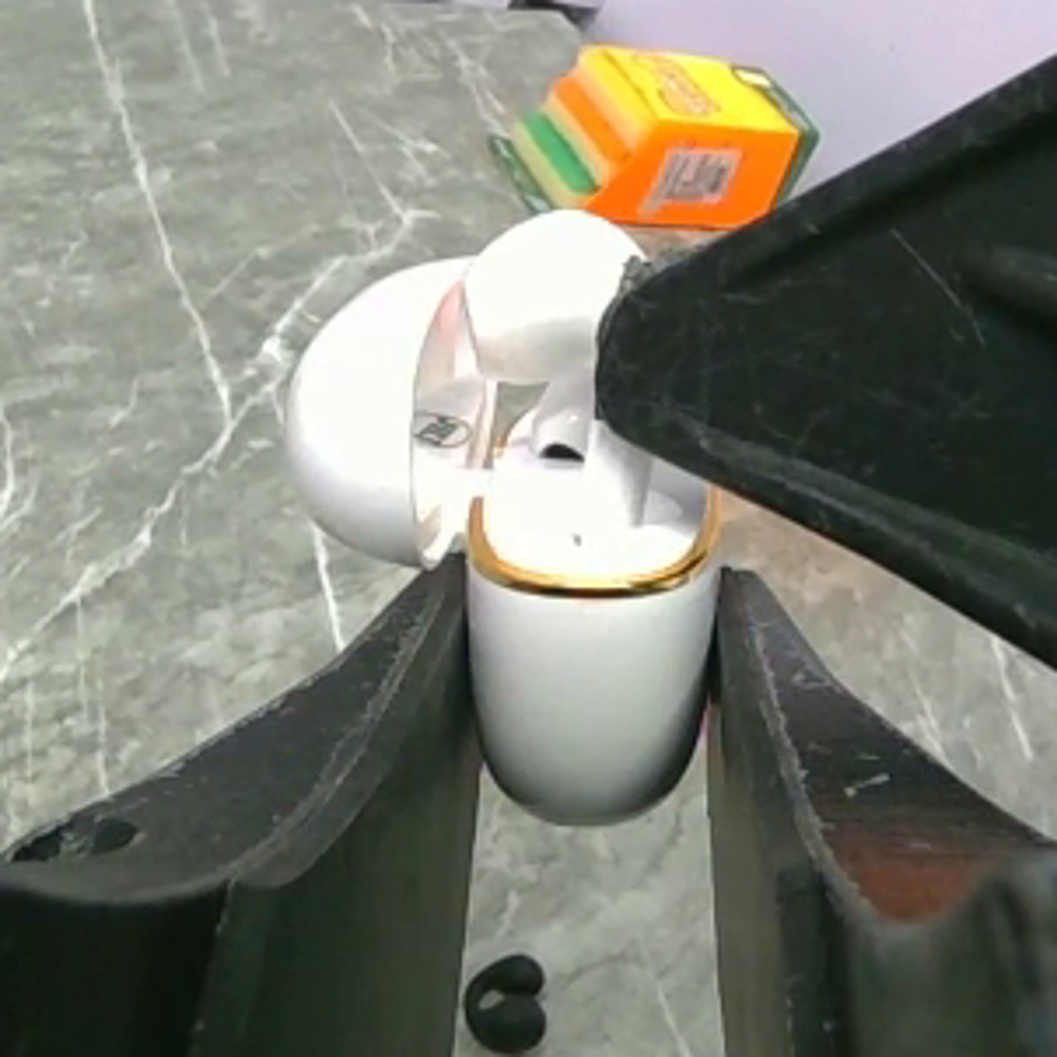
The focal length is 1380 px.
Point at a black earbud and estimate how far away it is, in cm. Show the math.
Position in the image: (505, 1016)
Opposite edges: (504, 957), (504, 1055)
Size in the image = 1055 - 957 = 98 px
Real size: about 2.5 cm
Distance = focal length * real size / size in the image = 1380 * 2.5 / 98 = 35.2 cm
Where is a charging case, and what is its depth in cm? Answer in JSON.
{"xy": [589, 540], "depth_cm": 12.1}
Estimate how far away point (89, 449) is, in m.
0.47
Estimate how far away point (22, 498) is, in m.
0.44
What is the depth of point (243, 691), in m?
0.42
